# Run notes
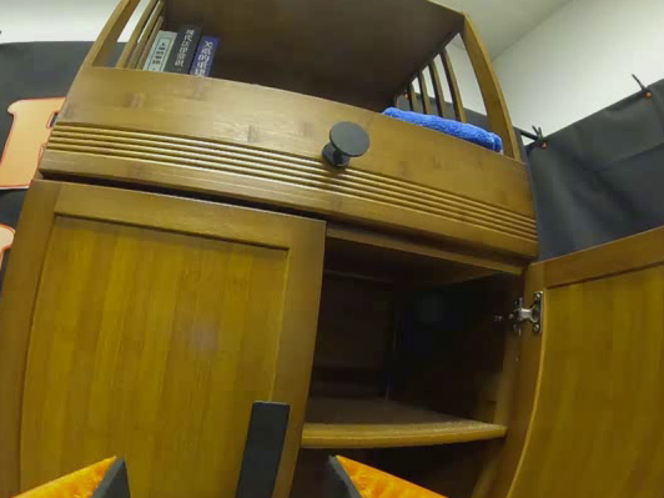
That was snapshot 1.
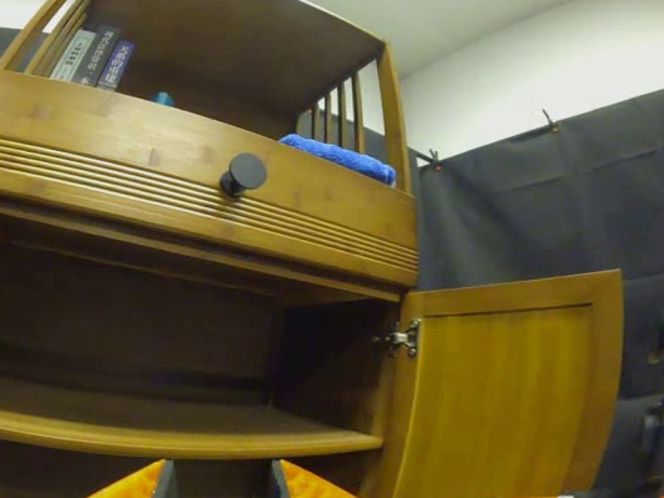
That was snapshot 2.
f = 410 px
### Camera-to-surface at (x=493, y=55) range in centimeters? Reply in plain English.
The surface at (x=493, y=55) is at a depth of 158.1 cm.

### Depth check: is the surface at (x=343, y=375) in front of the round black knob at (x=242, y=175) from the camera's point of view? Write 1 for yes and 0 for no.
0

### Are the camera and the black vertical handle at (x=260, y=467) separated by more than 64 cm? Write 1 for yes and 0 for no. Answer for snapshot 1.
0

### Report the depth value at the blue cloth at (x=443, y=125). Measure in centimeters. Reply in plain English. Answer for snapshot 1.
The depth at the blue cloth at (x=443, y=125) is 49.8 cm.

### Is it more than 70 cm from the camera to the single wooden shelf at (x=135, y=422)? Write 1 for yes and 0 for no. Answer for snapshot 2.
0

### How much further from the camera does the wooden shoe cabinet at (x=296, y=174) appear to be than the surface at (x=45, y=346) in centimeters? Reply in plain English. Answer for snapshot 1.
The depth of the wooden shoe cabinet at (x=296, y=174) exceeds that of the surface at (x=45, y=346) by 11.8 cm.

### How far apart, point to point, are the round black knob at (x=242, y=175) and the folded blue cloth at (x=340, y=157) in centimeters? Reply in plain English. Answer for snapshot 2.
Measured in 3D, the distance from the round black knob at (x=242, y=175) to the folded blue cloth at (x=340, y=157) is 21.1 cm.

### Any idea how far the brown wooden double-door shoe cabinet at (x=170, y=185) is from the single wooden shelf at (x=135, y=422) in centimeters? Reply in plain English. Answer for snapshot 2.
In the real scene, the brown wooden double-door shoe cabinet at (x=170, y=185) and the single wooden shelf at (x=135, y=422) are separated by 31.5 cm, point to point.

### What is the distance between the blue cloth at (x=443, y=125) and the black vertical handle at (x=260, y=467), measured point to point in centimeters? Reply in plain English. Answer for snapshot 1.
Straight-line distance, the blue cloth at (x=443, y=125) to the black vertical handle at (x=260, y=467): 48.9 cm.

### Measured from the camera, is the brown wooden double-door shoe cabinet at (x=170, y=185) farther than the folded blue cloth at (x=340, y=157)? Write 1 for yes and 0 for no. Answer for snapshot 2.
0

